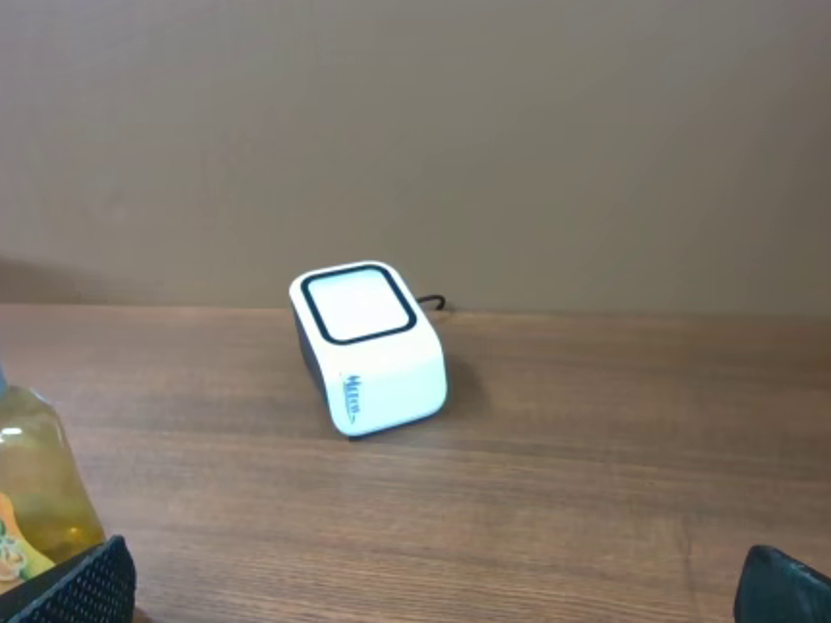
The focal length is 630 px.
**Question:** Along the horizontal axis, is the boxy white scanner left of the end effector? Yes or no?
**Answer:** yes

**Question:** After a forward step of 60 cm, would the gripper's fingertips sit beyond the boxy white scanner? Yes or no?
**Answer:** yes

